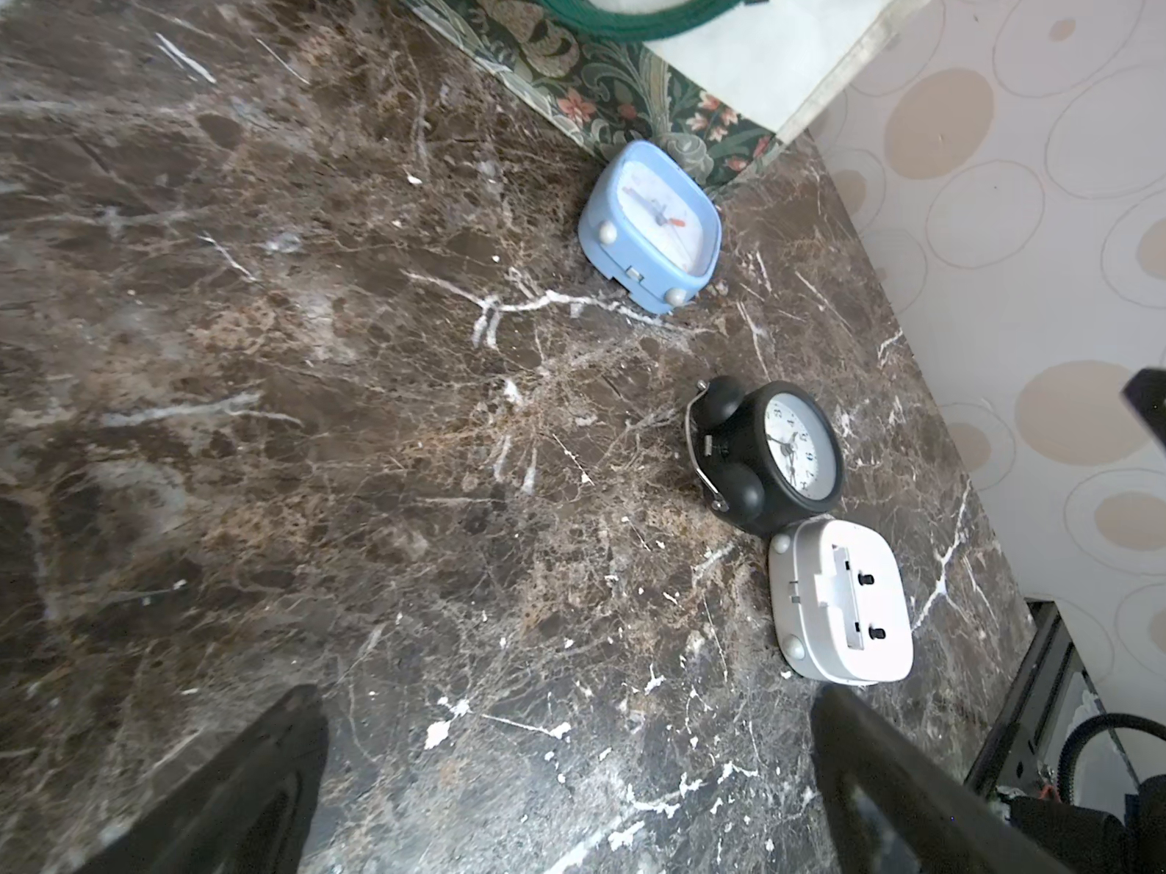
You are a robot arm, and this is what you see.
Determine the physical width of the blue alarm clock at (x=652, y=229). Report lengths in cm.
9.1 centimeters
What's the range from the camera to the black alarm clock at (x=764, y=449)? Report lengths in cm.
28.3 centimeters
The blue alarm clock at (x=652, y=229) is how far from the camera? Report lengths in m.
0.306 meters
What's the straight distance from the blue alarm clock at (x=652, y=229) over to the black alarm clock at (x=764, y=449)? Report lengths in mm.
143 millimeters
